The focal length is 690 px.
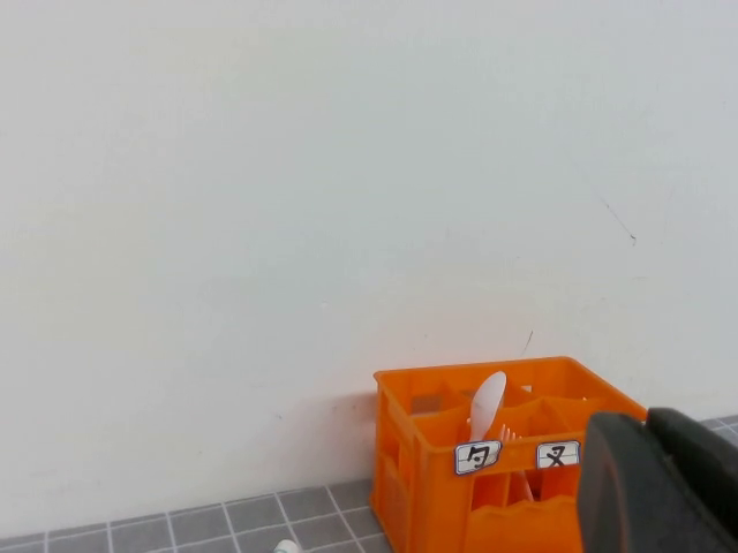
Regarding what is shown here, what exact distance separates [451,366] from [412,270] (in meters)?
0.100

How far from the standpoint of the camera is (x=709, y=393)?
2.780ft

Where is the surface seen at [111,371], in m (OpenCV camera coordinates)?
(-0.215, 0.072, 0.595)

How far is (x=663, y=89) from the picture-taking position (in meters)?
0.683

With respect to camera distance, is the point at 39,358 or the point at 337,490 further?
the point at 337,490

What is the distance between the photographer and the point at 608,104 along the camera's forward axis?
2.189ft

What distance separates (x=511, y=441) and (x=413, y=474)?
0.264 ft

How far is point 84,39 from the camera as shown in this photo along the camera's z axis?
50.9 centimetres

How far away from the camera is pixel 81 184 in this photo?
53.9cm

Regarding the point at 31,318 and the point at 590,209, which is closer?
the point at 31,318

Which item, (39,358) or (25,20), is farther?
(39,358)

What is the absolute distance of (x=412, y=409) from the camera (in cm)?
66.3

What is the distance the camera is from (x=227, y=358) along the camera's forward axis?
62.6cm

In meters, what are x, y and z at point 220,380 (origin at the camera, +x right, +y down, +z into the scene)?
(-0.130, 0.085, 0.632)

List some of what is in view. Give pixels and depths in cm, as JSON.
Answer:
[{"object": "holder", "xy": [428, 484], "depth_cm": 52.6}]

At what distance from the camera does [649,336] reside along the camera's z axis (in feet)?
2.579

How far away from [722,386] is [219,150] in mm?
662

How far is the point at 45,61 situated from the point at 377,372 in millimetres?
370
